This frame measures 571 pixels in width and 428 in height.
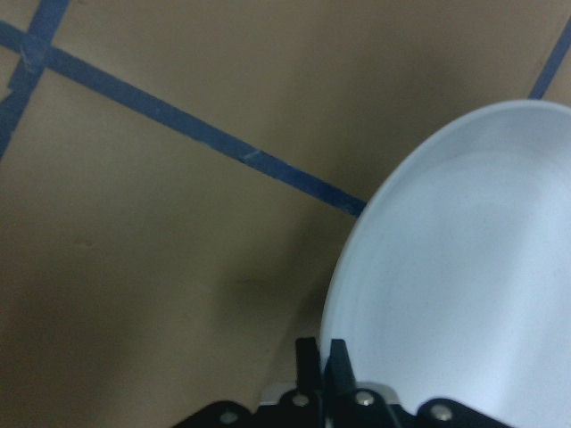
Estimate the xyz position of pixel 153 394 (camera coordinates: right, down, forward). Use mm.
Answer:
(-77, 100, 229)

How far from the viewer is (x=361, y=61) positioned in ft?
0.72

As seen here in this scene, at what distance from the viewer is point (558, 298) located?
0.712ft

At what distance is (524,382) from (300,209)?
147 millimetres

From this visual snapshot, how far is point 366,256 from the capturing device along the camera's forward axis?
188 millimetres

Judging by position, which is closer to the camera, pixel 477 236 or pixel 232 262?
pixel 477 236

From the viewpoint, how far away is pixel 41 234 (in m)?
0.20

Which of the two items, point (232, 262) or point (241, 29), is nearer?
point (241, 29)

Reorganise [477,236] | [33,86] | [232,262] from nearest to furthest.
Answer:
[33,86] → [477,236] → [232,262]

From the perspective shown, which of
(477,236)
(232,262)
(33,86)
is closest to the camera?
(33,86)

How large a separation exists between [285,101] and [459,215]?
0.336 ft

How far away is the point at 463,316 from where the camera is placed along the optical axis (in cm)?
20.6

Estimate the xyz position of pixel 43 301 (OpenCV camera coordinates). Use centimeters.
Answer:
(-12.1, 4.3, 20.3)

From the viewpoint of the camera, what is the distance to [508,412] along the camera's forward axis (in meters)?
0.21

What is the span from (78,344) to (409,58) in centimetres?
22.9

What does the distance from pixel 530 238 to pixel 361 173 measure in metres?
0.09

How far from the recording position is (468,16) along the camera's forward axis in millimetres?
230

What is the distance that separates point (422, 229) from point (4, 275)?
19.8 cm

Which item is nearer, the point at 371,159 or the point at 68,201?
the point at 68,201

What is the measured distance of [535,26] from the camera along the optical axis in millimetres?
243

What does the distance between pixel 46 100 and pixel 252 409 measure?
0.644ft

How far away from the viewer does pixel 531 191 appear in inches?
8.10

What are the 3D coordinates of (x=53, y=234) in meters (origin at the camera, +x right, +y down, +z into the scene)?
(-0.113, 0.011, 0.197)
